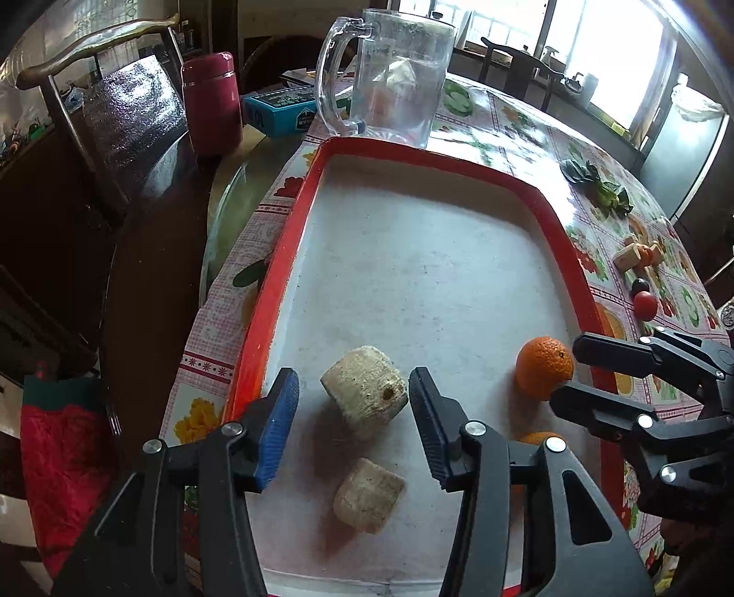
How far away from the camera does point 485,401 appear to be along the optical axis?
0.133 metres

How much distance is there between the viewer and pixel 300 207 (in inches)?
6.35

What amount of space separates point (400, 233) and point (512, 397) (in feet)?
0.421

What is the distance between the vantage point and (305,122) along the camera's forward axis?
263 millimetres

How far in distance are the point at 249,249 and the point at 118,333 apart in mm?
128

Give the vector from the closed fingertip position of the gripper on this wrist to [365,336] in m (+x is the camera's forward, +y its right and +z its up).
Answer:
(0.017, 0.007, 0.017)

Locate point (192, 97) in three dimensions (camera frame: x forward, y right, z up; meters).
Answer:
(0.222, -0.184, 0.234)

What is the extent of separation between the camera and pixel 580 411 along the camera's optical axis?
0.283 ft

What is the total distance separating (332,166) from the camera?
0.214 m

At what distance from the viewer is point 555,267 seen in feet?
0.619

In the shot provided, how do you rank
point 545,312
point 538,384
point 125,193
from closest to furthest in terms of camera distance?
point 538,384 → point 545,312 → point 125,193

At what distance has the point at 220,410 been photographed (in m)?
0.120

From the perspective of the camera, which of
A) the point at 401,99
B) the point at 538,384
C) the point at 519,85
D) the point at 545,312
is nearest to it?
the point at 538,384

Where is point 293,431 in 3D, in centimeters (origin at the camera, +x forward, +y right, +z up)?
(11.7, -2.7, -5.9)

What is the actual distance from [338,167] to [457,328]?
157 mm

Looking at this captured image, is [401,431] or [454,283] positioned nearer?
[401,431]

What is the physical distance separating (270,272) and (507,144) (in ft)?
1.230

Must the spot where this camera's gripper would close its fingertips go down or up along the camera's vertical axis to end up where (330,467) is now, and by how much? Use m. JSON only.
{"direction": "down", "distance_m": 0.039}

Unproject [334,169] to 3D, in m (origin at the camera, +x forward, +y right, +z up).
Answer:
(0.213, -0.015, 0.107)

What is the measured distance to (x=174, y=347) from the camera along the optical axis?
6.28 inches

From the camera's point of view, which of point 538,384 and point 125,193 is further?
point 125,193

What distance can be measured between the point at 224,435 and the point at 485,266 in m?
0.187

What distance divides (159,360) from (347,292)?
0.133m

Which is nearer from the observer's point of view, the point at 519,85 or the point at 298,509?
the point at 298,509

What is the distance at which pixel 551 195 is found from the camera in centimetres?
27.1

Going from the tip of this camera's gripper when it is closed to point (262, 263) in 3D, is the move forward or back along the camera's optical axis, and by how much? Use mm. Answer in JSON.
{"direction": "forward", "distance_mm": 38}

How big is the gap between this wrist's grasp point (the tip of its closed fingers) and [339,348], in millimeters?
17
